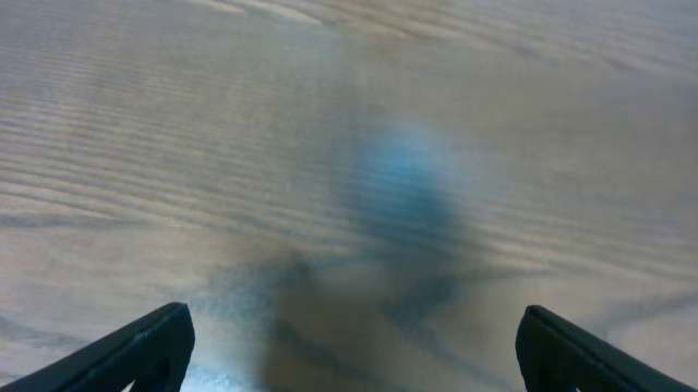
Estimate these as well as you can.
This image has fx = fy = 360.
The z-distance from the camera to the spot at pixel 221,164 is 22.6 centimeters.
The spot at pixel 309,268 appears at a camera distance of 20.4 centimeters.
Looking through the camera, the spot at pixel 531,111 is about 26.6 centimeters away.
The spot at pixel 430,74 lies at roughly 27.3 centimeters from the camera.
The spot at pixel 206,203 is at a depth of 21.5 centimeters.
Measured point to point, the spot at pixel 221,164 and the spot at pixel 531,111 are 22.7 centimeters apart.
